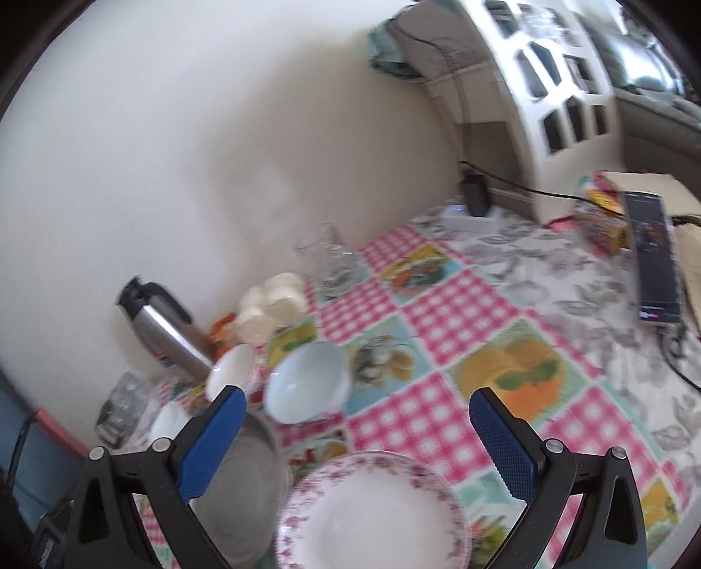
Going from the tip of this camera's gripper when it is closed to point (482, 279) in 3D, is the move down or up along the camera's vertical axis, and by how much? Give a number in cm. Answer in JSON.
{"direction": "up", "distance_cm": 7.8}

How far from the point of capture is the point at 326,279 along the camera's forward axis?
49.0 cm

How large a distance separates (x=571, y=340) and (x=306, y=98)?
626 mm

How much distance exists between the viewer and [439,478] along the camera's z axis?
17.7cm

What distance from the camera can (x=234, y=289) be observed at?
2.055 feet

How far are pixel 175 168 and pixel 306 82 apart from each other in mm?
343

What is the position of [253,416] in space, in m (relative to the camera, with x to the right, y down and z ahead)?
(-0.120, 0.128, 0.286)

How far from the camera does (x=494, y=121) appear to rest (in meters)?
0.362

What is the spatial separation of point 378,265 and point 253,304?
0.834ft

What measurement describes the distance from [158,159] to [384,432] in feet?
2.258

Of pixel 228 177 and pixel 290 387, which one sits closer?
pixel 290 387

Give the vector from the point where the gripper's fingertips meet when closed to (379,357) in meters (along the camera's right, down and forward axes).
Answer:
(0.031, 0.027, 0.216)

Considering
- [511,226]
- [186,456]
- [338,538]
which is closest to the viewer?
[186,456]

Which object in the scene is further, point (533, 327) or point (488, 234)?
point (488, 234)

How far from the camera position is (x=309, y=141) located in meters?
0.492

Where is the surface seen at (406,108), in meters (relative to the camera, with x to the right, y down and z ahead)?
(0.118, -0.457, 0.484)

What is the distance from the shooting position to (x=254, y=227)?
0.564m

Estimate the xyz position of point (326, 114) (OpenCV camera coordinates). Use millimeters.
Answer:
(-61, -417, 465)

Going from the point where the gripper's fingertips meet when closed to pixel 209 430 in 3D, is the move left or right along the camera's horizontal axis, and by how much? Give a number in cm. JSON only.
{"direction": "left", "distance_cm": 4.9}

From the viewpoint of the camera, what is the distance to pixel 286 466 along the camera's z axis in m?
0.226

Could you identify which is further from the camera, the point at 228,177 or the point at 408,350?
the point at 228,177

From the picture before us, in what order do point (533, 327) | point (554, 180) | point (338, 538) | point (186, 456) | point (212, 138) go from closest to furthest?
point (186, 456)
point (338, 538)
point (533, 327)
point (554, 180)
point (212, 138)

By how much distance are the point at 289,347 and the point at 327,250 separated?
179 mm

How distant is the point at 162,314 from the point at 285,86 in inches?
21.76

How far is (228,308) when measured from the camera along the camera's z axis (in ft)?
2.125

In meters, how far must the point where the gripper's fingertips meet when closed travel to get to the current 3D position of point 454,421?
0.162

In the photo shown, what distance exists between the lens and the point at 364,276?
50.8cm
